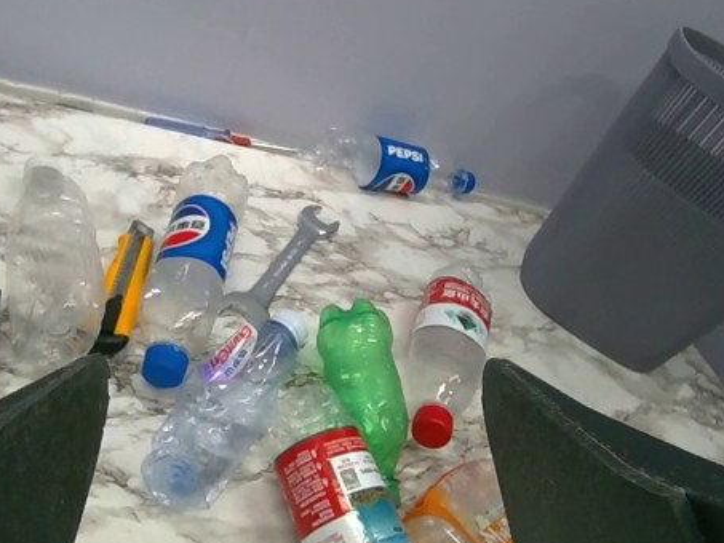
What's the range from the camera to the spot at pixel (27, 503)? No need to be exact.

Roughly 104 mm.

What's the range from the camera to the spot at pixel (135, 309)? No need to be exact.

The spot at pixel (135, 309) sits about 461 mm away.

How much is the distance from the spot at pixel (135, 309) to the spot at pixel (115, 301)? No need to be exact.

Best guess: 15 mm.

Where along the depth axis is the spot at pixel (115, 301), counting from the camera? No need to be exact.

Roughly 457 mm.

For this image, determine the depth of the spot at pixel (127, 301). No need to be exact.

That's 461 mm.

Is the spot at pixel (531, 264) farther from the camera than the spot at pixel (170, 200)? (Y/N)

Y.

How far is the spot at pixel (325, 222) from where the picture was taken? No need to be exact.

664 mm.

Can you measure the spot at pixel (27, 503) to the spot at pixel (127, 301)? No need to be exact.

It comes to 377 mm.

